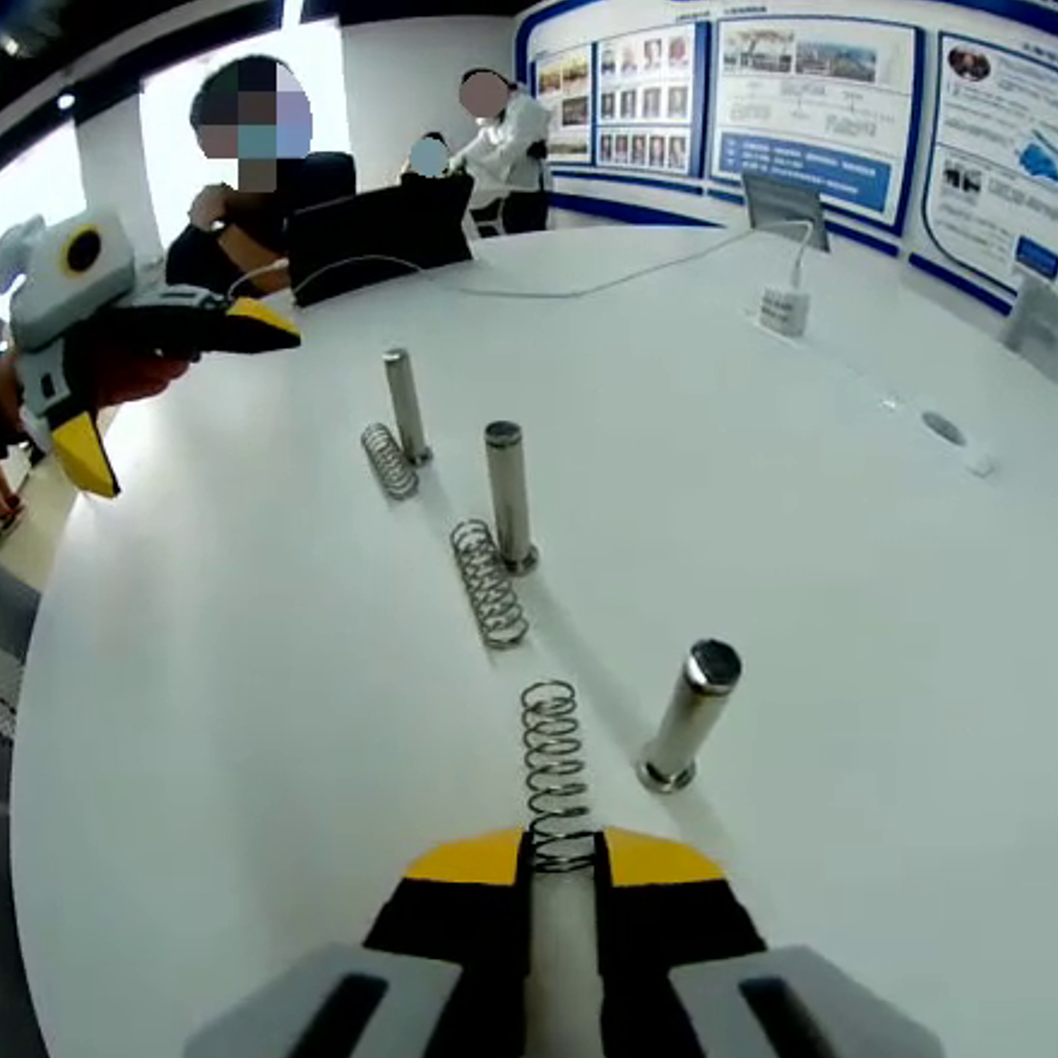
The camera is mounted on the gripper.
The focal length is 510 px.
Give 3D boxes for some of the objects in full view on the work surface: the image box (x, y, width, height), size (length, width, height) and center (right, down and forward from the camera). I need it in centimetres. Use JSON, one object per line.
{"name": "silver metal pin", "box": [637, 640, 106, 154], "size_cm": [1.2, 1.1, 5.7], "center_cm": [3.5, 4.7, 10.7]}

